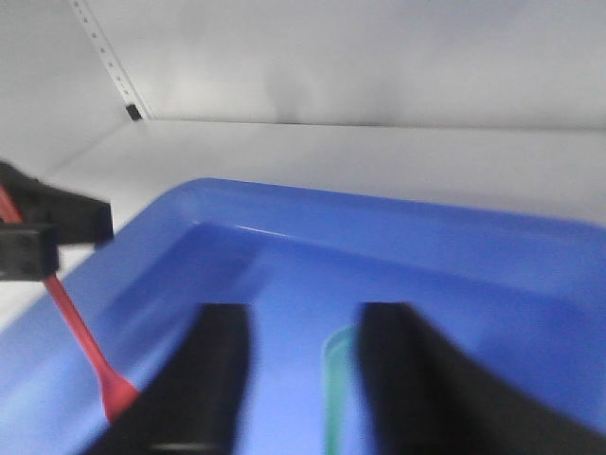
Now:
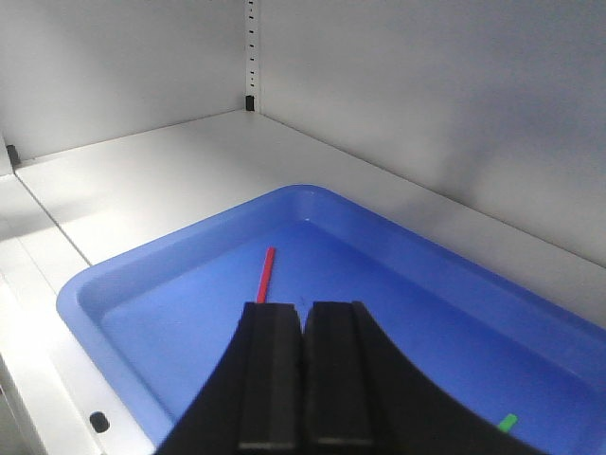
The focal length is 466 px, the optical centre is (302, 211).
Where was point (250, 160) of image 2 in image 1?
[138, 176]
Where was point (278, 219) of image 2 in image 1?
[162, 236]
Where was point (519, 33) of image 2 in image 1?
out of view
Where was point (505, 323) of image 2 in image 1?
[451, 260]
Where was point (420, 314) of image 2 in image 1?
[347, 289]
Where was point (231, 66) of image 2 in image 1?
[93, 81]
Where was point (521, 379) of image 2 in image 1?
[490, 330]
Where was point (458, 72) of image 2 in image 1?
out of view
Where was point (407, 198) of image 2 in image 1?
[318, 147]
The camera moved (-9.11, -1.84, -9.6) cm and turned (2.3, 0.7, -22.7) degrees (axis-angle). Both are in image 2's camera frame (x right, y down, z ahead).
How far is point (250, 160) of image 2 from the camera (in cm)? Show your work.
Same point in image 1: (138, 176)
Lens distortion: small
With the camera's turn undone = (138, 176) rotated by (-2.3, -0.7, 22.7) degrees = (155, 133)
Shift in x = 155 − 250 = -95 px
Pixels from centre = 155 − 302 = -147 px
Depth = (focal length × move right − pixels from centre × move ahead) / shift = (466 × (-9.11) − (-147) × (-9.6)) / (-95) = (-4245.26 − 1411.2) / (-95) = -5656.46 / (-95) = 59.5 cm
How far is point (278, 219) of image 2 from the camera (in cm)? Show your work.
Same point in image 1: (162, 236)
Lens distortion: small
With the camera's turn undone = (162, 236) rotated by (-2.3, -0.7, 22.7) degrees = (153, 197)
Shift in x = 153 − 278 = -125 px
Pixels from centre = 153 − 302 = -149 px
Depth = (focal length × move right − pixels from centre × move ahead) / shift = (466 × (-9.11) − (-149) × (-9.6)) / (-125) = (-4245.26 − 1430.4) / (-125) = -5675.66 / (-125) = 45.4 cm
